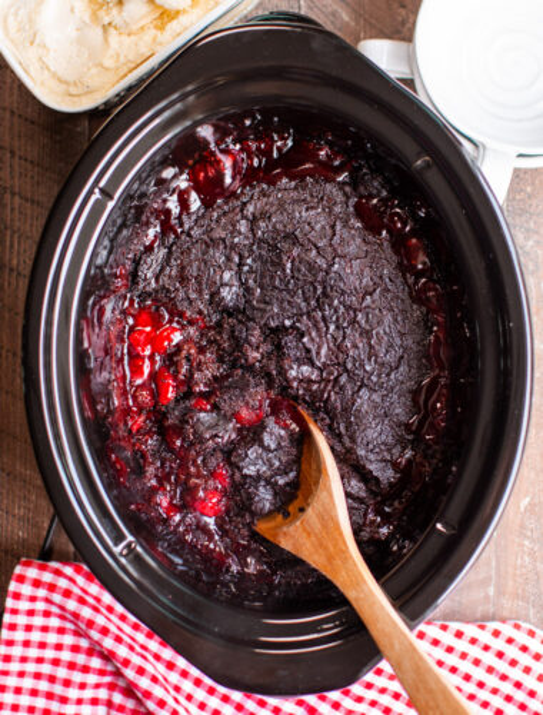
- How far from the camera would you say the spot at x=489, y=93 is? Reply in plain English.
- Around 54.8 cm.
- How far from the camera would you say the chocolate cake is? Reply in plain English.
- Around 54.1 cm.
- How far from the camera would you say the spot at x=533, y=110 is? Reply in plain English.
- Around 54.5 cm.
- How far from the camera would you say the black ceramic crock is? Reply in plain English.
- Around 49.5 cm.
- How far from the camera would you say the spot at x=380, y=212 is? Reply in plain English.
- Around 53.7 cm.
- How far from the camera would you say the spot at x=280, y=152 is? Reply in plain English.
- Around 53.9 cm.
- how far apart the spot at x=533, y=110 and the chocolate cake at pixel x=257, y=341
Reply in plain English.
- Just about 19.6 cm.
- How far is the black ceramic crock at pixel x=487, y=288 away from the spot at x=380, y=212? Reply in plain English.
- Just about 7.8 cm.
